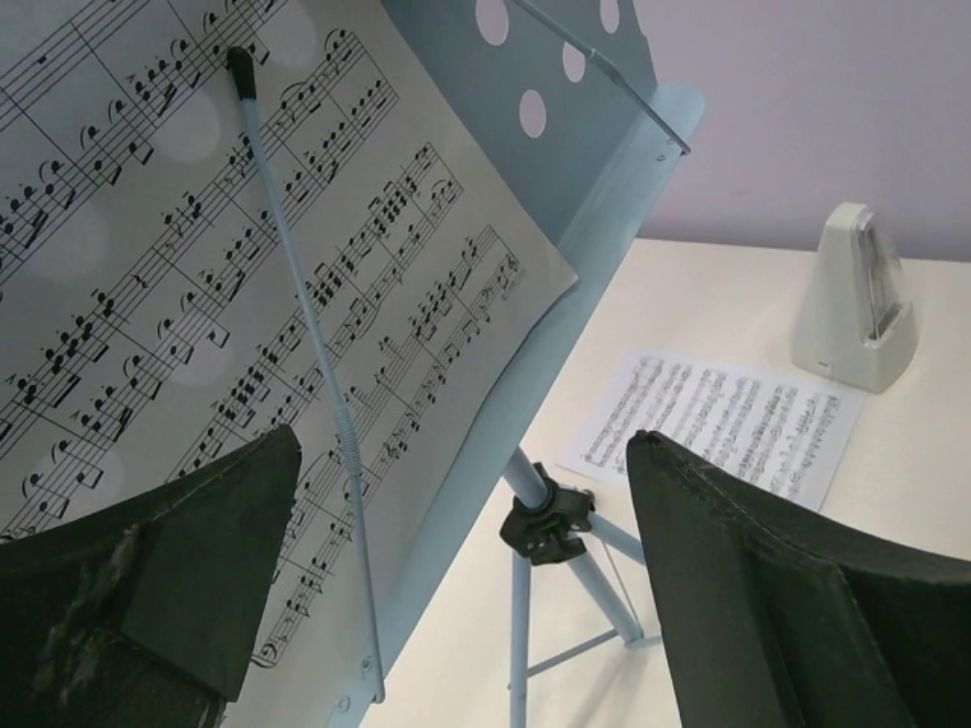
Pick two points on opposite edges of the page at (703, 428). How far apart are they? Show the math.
Real span ≈ 28.8 cm
Edges: (595, 410), (843, 453)
Span in the image = √((843 − 595)² + (453 − 410)²) = 252 px
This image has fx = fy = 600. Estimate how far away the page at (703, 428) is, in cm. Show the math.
Depth = focal length × real span ÷ span in the image = 600 × 28.8 ÷ 252 = 68.6 cm
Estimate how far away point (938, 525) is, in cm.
53.7
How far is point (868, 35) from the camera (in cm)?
61.7
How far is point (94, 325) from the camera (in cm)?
14.7
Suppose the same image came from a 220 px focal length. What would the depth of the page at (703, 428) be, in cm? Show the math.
Depth = focal length × real span ÷ span in the image = 220 × 28.8 ÷ 252 = 25.1 cm
